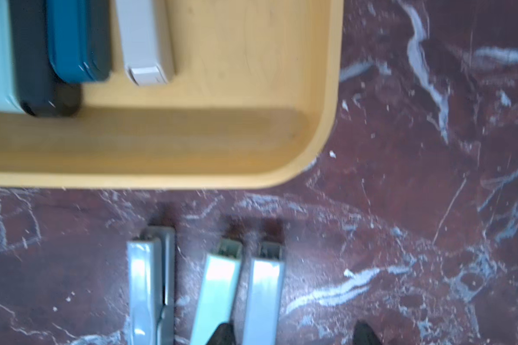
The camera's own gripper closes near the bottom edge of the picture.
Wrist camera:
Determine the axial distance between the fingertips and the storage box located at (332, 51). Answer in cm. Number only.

12.5

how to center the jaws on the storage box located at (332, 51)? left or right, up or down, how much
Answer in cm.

2.4 right, then 7.0 up

